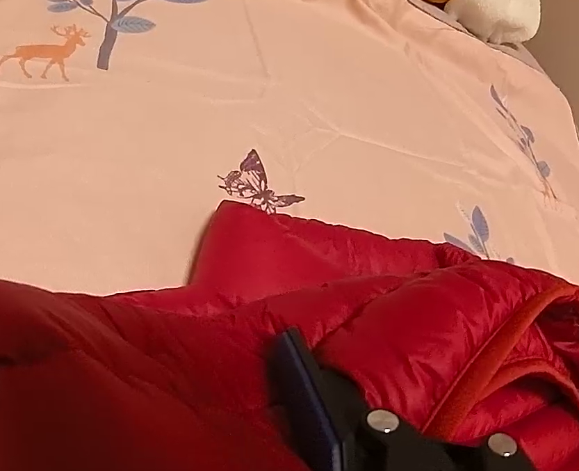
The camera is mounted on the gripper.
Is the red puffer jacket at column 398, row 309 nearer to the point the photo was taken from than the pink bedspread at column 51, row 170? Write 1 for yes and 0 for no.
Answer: 1
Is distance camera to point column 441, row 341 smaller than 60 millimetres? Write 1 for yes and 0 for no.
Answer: 0
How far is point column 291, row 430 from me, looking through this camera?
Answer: 9.0 centimetres
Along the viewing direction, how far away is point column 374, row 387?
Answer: 11.0 centimetres
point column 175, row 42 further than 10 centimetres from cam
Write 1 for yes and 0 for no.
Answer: 1
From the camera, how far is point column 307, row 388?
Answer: 9.3 centimetres
